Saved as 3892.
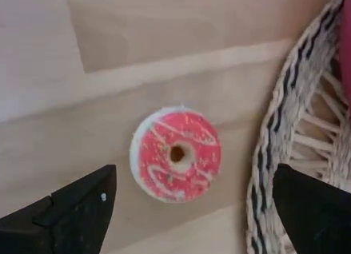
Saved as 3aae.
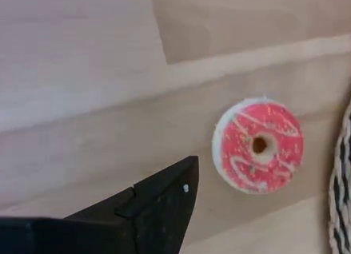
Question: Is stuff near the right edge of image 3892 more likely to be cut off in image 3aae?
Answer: yes

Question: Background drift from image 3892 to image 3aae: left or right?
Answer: right

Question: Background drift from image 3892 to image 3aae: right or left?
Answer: right

